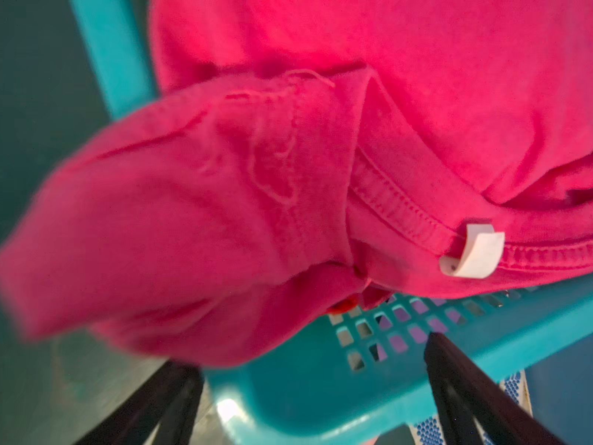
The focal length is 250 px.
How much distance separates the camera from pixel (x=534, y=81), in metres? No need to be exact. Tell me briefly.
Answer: Seen from the camera, pixel (x=534, y=81) lies at a depth of 0.08 metres.
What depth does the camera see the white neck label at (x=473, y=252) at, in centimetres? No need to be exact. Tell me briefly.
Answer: The depth of the white neck label at (x=473, y=252) is 10 centimetres.
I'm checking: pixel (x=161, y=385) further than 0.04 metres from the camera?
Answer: Yes
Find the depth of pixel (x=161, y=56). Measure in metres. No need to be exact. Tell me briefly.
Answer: Along the camera's viewing axis, pixel (x=161, y=56) is 0.07 metres out.
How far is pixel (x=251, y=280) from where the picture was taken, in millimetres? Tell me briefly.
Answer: Relative to the camera, pixel (x=251, y=280) sits at a depth of 80 millimetres.
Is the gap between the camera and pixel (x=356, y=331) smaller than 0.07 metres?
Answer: No
